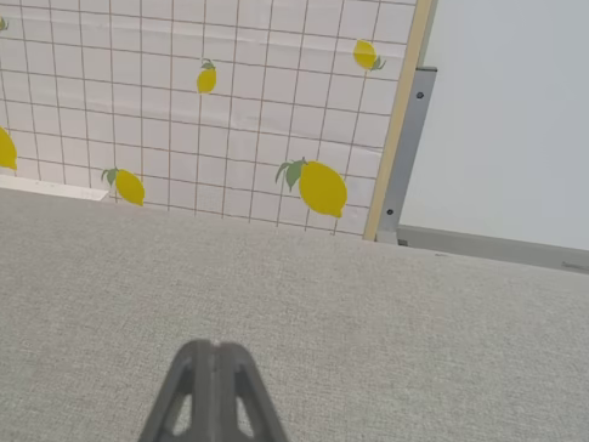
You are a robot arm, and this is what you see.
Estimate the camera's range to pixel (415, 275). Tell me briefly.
The distance between the lens and pixel (415, 275) is 18.3 inches.
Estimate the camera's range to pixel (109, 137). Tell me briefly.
The distance between the lens and pixel (109, 137) is 39.7 inches.
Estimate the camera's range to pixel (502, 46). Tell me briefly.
The distance between the lens and pixel (502, 46) is 41.9 inches.
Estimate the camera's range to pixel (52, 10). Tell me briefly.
The distance between the lens and pixel (52, 10) is 36.5 inches.
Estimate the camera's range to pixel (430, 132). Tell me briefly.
The distance between the lens and pixel (430, 132) is 44.7 inches.
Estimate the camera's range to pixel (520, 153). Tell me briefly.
The distance between the lens and pixel (520, 153) is 44.8 inches.
